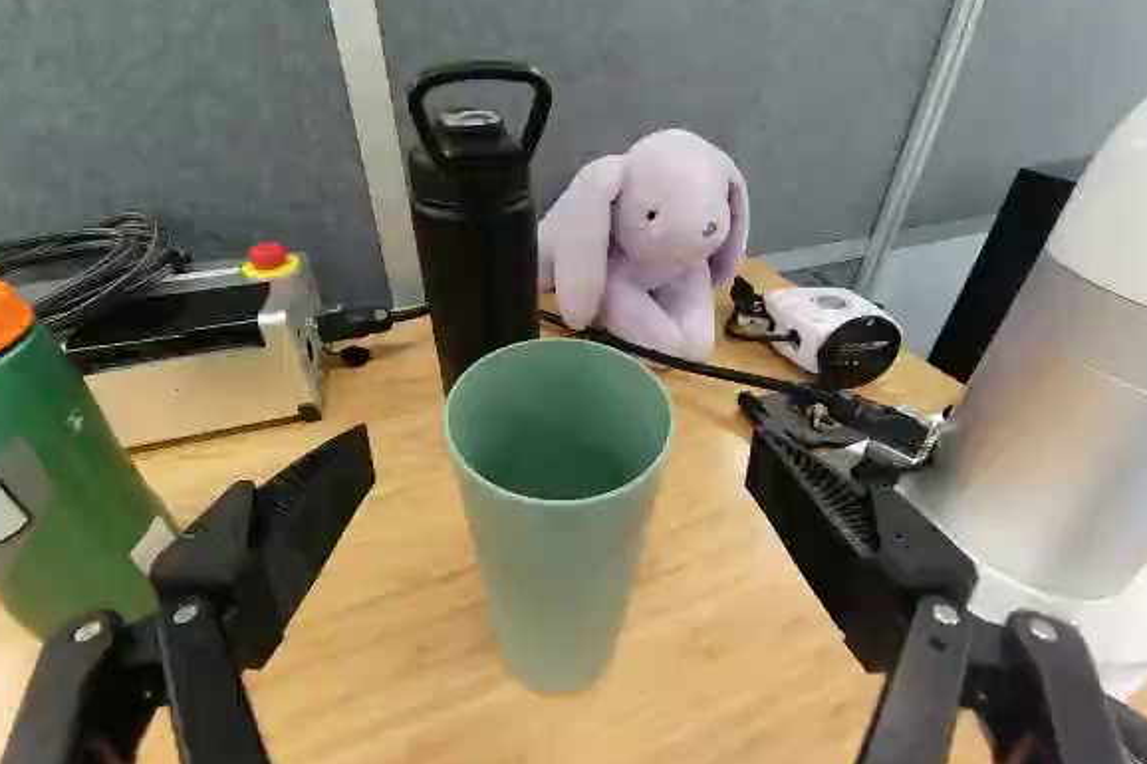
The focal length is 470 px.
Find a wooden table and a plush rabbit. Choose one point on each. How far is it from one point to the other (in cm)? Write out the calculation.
Wooden table: pixel (405, 647), depth ~ 25.7 cm
Plush rabbit: pixel (661, 241), depth ~ 41.0 cm
Offset across the image ~ 30.3 cm
Depth offset = 41.0 - 25.7 = 15.3 cm
Total distance = sqrt(offset across the image**2 + depth offset**2) = sqrt(30.3**2 + 15.3**2) = 33.9 cm
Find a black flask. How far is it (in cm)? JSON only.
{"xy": [477, 249], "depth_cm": 25.2}
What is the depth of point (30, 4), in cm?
36.0
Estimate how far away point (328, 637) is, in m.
0.26
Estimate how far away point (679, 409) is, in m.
0.42
